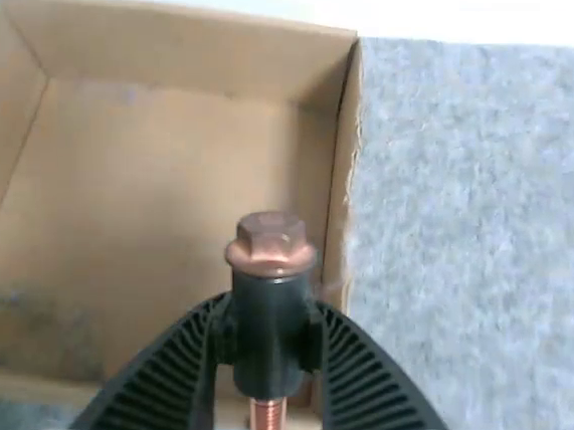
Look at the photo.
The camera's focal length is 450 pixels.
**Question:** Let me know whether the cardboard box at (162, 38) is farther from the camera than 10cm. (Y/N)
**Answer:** Y

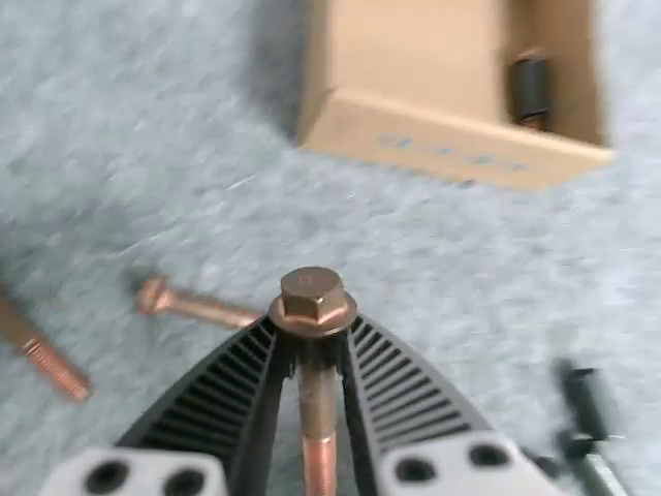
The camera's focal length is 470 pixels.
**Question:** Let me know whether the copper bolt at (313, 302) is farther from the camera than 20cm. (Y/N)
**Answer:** N

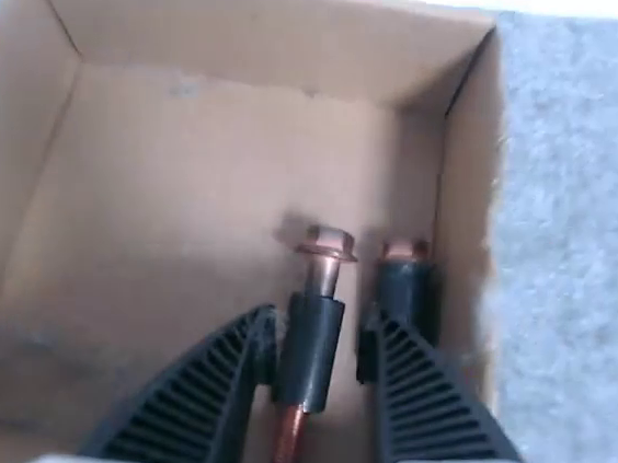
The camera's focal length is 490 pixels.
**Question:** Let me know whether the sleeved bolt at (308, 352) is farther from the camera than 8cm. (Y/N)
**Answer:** Y

